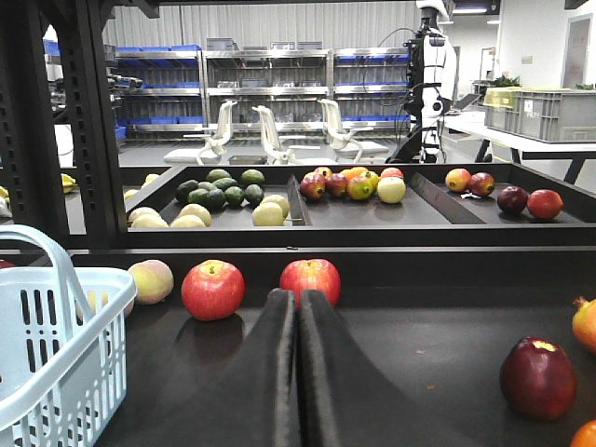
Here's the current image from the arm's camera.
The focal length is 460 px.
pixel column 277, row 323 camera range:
95 mm
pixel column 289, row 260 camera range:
839 mm
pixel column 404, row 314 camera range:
755 mm
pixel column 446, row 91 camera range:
2264 mm
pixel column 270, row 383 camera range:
75 mm
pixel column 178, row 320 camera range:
742 mm
